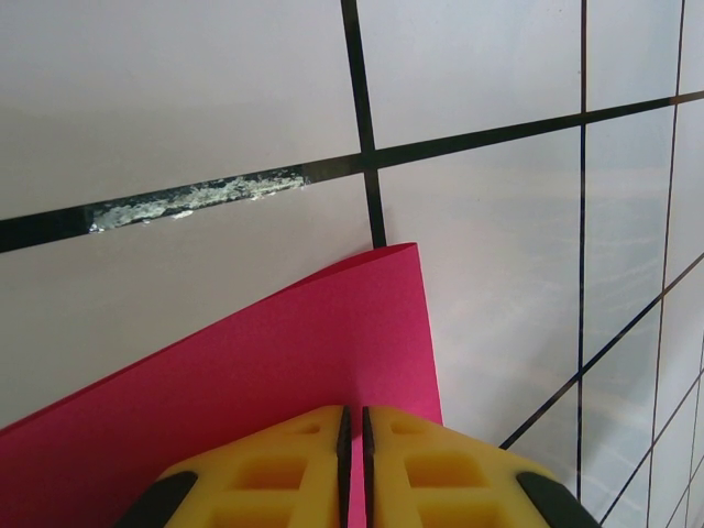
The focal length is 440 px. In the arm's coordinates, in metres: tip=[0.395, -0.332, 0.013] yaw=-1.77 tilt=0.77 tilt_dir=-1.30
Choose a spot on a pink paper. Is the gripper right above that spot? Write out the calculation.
Pink paper: at (343, 336)
Where the gripper would land: (353, 423)
Error right in the image ≈ -0.003 m
Error up in the image ≈ 0.021 m
Image right, in the arm's axes = (cos(yaw), sin(yaw)) = (cos(-1.77), sin(-1.77)) = (-0.198, -0.980)
Image up, in the arm's axes = (-sin(yaw), cos(yaw)) = (0.980, -0.198)
Move = error right * image right + error up * image up = -0.003 * (-0.198, -0.980) + 0.021 * (0.980, -0.198) = (0.021, -0.001) m
New position = tip + move = (0.395, -0.332) + (0.021, -0.001) = (0.416, -0.333) m
Length of the move = sqrt(0.021^2 + (-0.001)^2) = 0.021 m
Lined up (within 0.02 m)? 0.021 >= 0.02, so no
